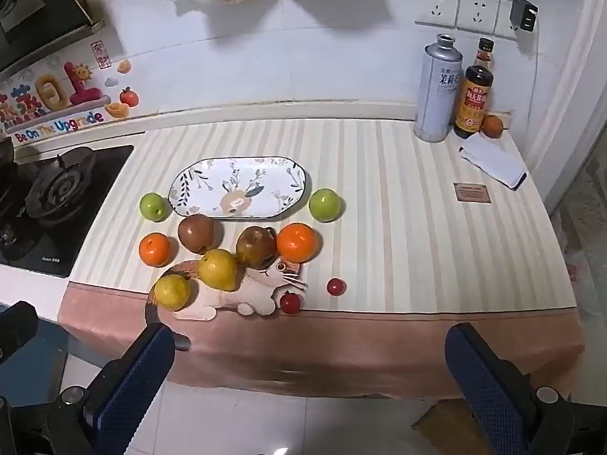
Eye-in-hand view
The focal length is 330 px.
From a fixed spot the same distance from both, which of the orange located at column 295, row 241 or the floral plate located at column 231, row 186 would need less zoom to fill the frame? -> the floral plate
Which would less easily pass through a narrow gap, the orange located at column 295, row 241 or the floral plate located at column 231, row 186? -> the floral plate
